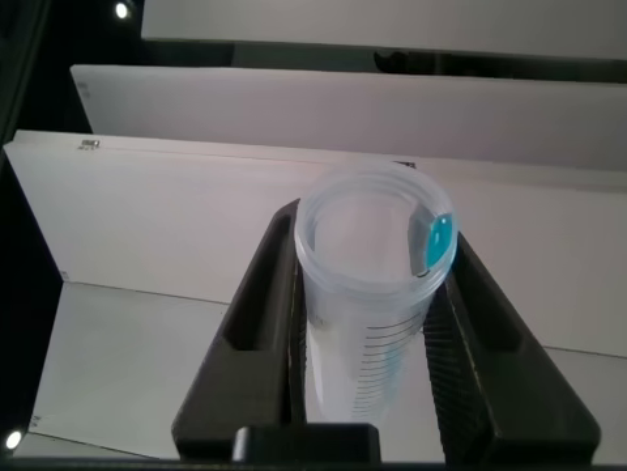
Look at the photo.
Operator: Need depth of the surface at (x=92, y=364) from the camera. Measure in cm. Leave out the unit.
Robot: 115
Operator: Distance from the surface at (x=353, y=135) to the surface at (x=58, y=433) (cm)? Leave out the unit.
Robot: 110
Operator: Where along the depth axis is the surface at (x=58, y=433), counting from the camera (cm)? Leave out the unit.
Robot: 113
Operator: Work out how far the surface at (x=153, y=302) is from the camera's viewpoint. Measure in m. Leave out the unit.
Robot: 1.16
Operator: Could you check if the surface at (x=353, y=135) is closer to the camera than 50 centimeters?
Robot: no
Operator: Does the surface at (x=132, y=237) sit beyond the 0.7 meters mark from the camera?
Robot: yes
